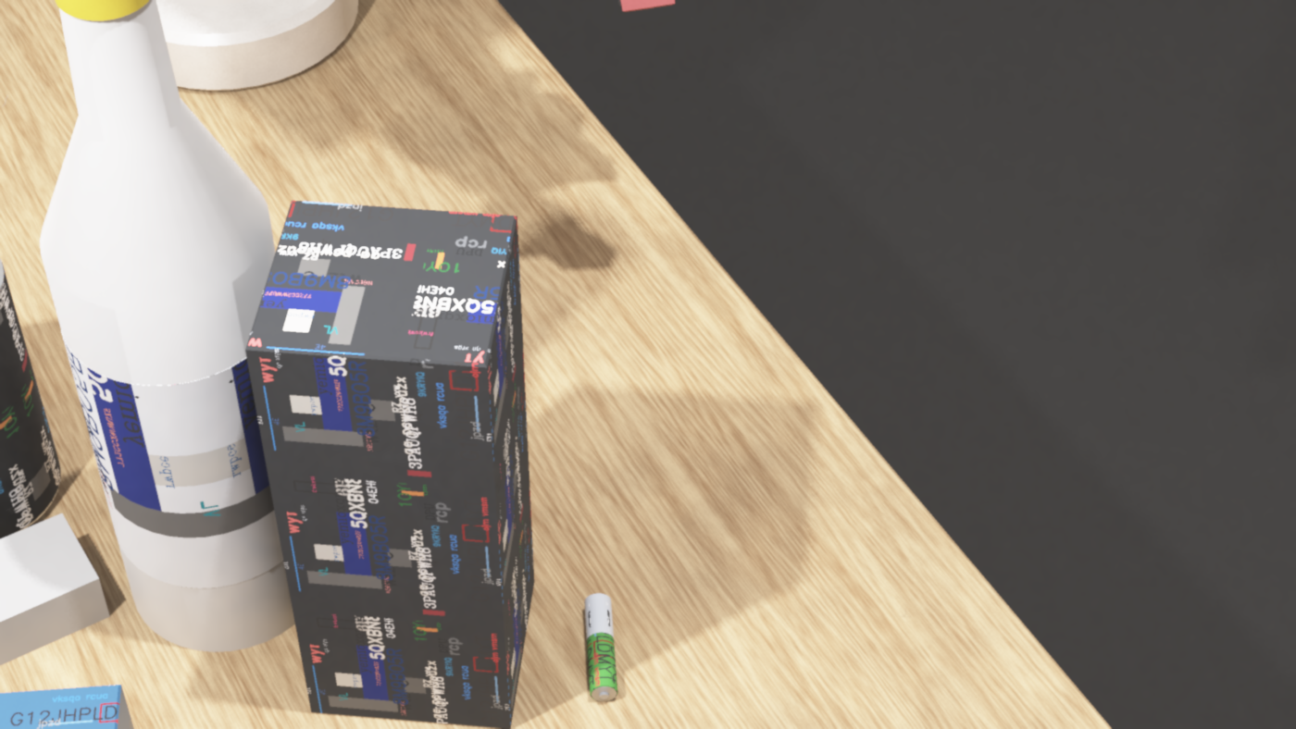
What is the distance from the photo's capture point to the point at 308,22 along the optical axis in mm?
1053

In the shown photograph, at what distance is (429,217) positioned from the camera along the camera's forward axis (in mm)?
708

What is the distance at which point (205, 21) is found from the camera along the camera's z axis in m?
1.044

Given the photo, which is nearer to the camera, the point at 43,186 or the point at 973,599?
the point at 973,599

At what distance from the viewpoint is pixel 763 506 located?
0.881m

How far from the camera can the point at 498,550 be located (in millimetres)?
727

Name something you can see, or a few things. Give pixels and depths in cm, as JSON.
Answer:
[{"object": "battery", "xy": [601, 648], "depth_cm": 81.8}]

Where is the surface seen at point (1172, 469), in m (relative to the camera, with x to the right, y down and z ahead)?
(0.466, 0.093, 1.909)

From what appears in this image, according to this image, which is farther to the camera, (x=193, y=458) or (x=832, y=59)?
(x=832, y=59)

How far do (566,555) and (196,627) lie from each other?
148 mm

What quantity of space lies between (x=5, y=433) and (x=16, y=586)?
59 mm

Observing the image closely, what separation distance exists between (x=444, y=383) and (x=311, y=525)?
0.090m

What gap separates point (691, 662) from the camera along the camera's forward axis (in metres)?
0.826

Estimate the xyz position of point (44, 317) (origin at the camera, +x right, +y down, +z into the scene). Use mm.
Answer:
(-267, -21, 952)

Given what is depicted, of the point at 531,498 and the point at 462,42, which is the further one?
the point at 462,42

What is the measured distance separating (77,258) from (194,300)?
0.040m

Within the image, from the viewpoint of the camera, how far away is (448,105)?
1.056 metres

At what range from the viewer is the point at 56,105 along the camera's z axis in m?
1.054
